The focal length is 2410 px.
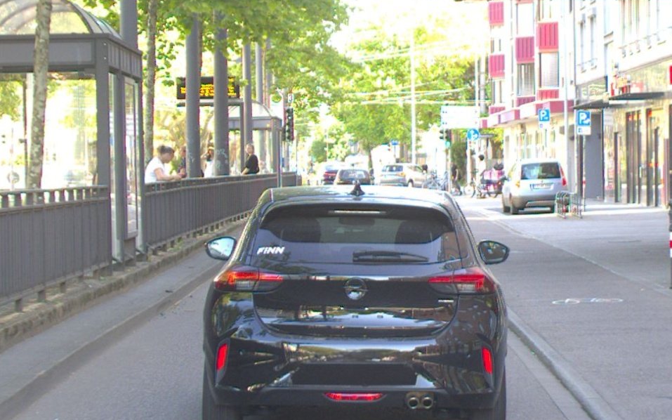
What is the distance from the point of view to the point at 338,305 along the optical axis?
12491 mm

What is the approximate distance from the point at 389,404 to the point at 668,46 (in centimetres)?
6120

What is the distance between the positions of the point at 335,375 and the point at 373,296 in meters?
0.46

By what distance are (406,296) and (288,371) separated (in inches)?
28.5

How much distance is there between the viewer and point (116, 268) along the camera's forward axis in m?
24.8

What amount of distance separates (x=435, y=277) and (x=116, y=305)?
10771mm

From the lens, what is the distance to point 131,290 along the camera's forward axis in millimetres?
24331

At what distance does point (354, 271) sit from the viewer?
12.5 meters

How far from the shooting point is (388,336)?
40.4 feet

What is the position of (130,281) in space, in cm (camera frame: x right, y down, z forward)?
(-208, 73, 2440)

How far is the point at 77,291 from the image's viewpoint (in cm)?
2246

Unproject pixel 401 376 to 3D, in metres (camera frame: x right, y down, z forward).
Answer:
(0.34, 0.85, 12.42)

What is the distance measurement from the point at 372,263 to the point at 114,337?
7101mm

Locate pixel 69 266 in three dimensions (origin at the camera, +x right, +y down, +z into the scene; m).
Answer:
(-2.32, 0.48, 20.92)

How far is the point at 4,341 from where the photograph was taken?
16354 millimetres

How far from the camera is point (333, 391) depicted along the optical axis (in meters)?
12.4

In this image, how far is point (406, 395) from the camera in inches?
483
